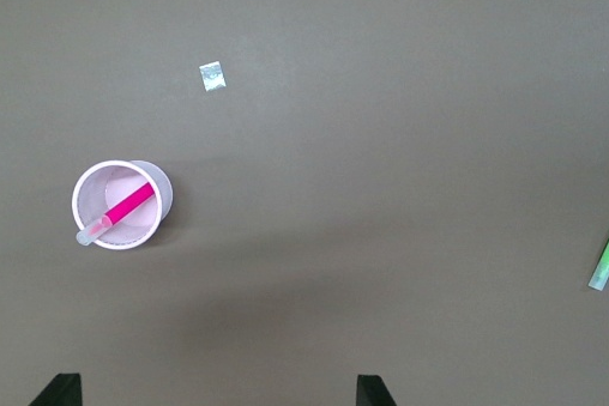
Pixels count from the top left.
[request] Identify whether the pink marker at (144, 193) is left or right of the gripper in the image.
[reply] Left
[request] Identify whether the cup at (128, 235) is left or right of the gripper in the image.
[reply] Left
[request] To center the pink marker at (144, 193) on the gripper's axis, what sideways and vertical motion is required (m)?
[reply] 0.10 metres to the left, 0.05 metres up
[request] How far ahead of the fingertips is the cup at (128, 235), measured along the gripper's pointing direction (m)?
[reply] 0.34 metres
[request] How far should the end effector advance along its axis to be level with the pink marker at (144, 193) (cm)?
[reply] 34 centimetres
